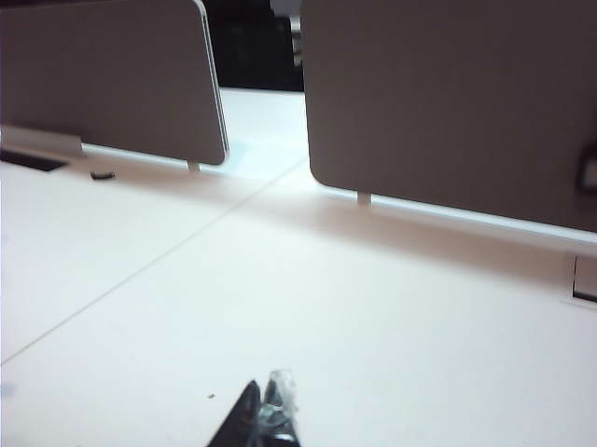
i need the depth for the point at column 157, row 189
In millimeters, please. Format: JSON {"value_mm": 850}
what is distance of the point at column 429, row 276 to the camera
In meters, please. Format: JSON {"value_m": 0.548}
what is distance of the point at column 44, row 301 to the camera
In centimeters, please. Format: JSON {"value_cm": 55.8}
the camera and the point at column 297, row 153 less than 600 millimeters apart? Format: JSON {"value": false}
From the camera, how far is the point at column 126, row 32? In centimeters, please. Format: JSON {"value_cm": 80.3}
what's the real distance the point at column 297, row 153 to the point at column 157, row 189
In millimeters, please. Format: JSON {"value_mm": 320}
